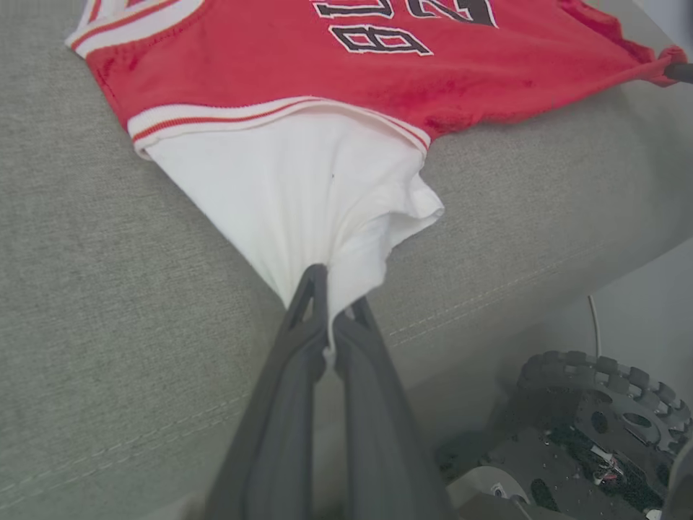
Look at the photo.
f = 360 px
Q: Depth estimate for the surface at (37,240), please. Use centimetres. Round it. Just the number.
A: 15
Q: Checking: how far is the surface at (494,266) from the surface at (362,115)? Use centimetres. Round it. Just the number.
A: 12
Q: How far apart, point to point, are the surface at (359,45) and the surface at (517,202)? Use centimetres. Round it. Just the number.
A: 15
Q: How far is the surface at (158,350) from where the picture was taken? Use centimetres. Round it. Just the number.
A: 15
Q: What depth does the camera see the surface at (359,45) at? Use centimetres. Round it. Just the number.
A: 23
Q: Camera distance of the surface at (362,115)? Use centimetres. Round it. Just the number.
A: 19
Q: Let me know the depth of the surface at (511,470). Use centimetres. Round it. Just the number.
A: 41
